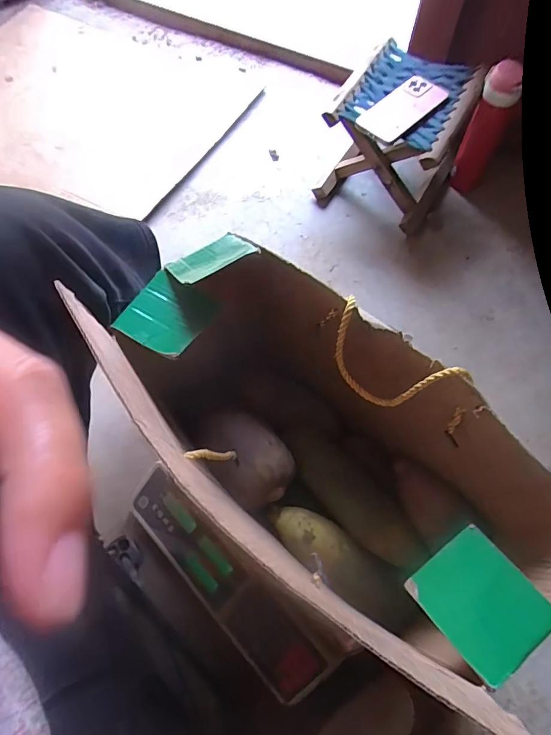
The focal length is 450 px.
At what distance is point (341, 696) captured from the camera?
1.728 feet

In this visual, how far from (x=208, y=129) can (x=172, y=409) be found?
1.07m

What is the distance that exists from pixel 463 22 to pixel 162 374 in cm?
84.7

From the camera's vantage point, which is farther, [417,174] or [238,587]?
[417,174]

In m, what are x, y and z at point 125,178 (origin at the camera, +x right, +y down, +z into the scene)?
(-0.457, -0.574, 1.386)

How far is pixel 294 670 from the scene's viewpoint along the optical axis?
527mm

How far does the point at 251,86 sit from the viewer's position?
1153mm

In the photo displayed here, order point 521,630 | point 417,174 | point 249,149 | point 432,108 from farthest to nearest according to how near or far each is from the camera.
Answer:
1. point 249,149
2. point 417,174
3. point 432,108
4. point 521,630

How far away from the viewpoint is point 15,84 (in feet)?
3.58

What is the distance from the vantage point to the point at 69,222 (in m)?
0.38

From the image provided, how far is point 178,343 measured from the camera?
13.51 inches

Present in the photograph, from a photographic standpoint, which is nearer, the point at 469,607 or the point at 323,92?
the point at 469,607

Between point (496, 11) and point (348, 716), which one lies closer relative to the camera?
point (348, 716)

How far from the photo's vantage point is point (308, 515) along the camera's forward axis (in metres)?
0.45

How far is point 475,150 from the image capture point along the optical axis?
85.5 cm

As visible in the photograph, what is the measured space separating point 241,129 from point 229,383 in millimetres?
744

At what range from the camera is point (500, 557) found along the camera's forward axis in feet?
0.98

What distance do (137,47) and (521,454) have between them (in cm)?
136.4

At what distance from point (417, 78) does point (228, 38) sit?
0.59m

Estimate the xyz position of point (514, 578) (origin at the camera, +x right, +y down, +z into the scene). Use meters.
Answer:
(0.152, 0.134, 0.290)

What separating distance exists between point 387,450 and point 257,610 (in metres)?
0.25

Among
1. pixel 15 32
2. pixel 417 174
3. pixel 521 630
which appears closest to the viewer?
pixel 521 630

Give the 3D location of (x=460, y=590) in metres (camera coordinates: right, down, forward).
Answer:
(0.119, 0.143, 0.292)
